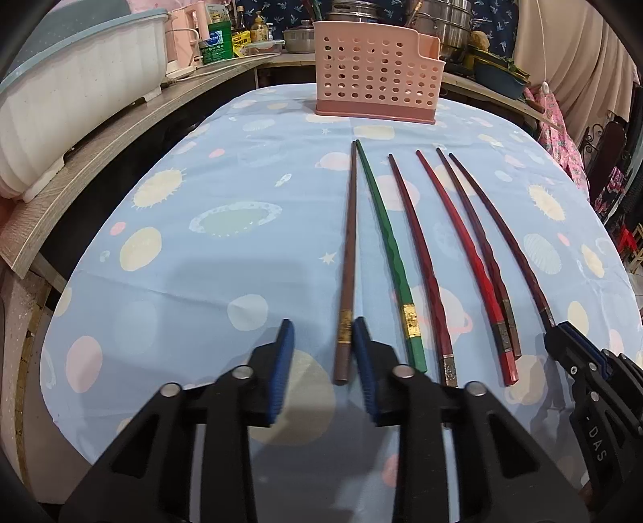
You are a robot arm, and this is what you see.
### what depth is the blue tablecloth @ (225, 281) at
roughly 5.8 inches

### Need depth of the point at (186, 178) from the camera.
roughly 8.8 inches

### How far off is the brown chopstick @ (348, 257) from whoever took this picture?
roughly 6.2 inches

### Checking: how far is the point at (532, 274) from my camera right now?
roughly 5.6 inches

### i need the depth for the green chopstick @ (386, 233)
roughly 6.6 inches

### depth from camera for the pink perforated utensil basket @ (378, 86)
roughly 10.7 inches

